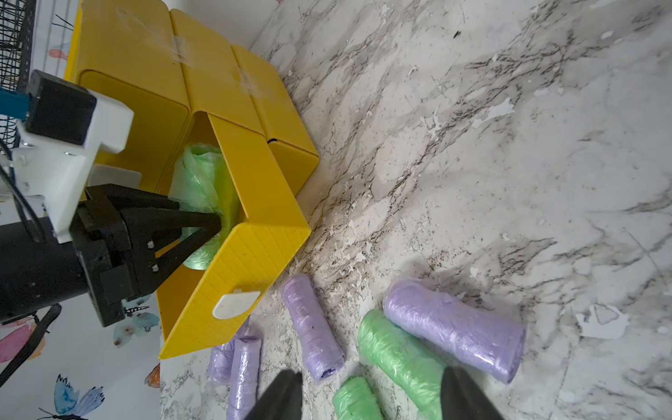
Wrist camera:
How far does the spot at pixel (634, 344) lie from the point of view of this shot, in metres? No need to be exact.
0.16 metres
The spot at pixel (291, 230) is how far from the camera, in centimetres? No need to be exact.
25 centimetres
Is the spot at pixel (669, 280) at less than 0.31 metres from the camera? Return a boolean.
true
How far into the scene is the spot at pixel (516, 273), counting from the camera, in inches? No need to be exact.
8 inches
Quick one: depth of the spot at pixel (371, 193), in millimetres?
318 millimetres
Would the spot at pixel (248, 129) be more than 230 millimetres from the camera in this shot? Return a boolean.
true
